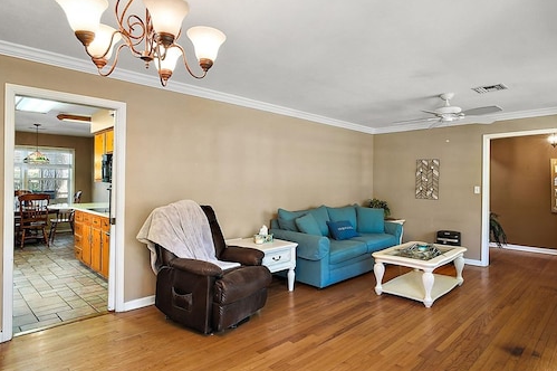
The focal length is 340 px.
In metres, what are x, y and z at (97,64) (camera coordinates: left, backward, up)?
(0.91, -1.72, 0.61)

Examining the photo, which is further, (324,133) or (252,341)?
(324,133)

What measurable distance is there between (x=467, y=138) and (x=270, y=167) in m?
3.53

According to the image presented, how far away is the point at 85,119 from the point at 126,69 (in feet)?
11.9

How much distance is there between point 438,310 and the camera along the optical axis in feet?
11.9

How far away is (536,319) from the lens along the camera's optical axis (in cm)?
334

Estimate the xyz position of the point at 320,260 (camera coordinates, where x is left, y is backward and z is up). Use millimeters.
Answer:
(-535, -4214, -940)

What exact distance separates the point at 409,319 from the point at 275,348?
147 centimetres

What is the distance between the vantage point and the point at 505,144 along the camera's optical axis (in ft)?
22.7

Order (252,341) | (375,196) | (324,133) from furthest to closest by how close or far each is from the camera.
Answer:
(375,196), (324,133), (252,341)

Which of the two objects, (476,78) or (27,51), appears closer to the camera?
(27,51)

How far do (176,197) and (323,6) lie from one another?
2.67 meters

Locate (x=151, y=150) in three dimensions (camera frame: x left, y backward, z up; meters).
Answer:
(1.39, -3.73, 0.39)

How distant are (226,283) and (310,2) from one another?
2.29 meters

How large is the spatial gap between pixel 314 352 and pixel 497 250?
18.9ft

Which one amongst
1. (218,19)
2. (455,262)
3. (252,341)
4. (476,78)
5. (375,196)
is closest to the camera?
(218,19)

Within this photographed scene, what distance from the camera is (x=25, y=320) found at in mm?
3418

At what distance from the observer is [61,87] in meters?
3.18

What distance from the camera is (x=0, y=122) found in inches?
114

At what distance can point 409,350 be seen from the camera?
109 inches

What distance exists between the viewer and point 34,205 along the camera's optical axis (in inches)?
282

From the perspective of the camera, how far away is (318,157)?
5874 mm

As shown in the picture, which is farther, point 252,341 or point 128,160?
point 128,160
